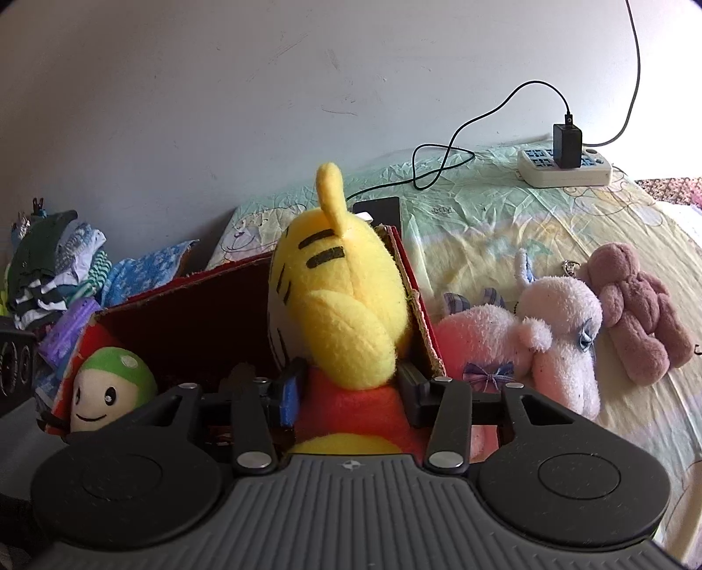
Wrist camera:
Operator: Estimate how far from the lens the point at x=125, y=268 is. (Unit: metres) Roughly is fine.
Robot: 0.63 metres
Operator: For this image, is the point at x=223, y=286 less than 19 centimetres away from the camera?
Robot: no
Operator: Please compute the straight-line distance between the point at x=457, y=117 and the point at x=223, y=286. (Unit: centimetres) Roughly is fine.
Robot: 54 centimetres
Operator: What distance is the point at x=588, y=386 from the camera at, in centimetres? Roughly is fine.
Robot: 19 centimetres
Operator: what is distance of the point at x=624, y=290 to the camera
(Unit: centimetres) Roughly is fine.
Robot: 23 centimetres
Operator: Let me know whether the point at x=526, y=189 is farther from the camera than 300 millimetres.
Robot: yes
